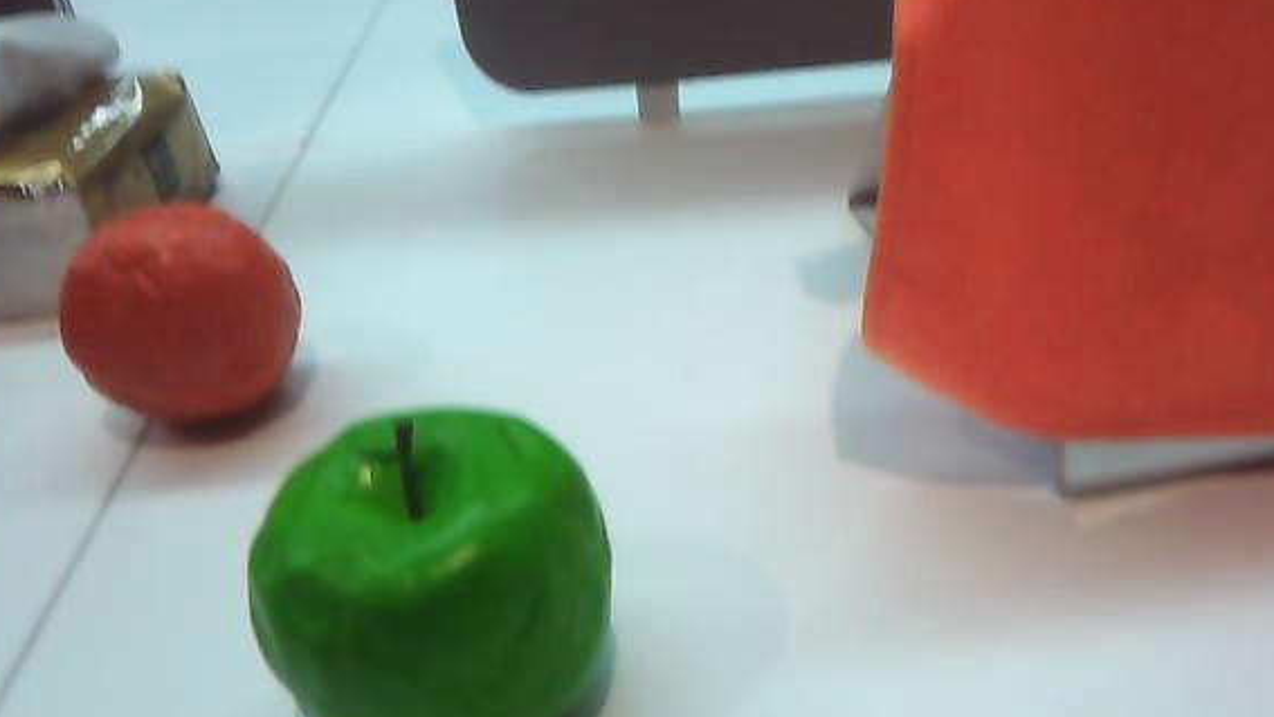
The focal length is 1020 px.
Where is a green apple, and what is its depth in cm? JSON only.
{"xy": [430, 585], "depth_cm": 20.6}
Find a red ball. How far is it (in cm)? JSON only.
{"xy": [183, 311], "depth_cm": 32.8}
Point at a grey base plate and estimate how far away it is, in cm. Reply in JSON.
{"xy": [1230, 461], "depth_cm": 31.2}
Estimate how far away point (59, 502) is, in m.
0.341
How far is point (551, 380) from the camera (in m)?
0.379
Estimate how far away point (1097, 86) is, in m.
0.263
